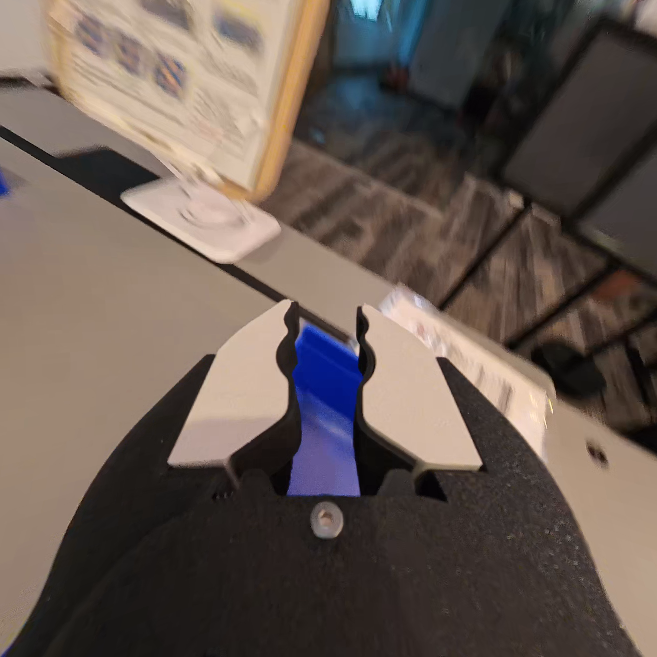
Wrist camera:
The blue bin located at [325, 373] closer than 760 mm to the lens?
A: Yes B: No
A
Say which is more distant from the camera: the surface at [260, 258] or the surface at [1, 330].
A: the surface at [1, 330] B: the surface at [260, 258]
B
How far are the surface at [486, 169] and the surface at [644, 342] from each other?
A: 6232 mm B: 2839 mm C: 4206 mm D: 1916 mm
B
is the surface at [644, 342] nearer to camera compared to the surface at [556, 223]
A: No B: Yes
B
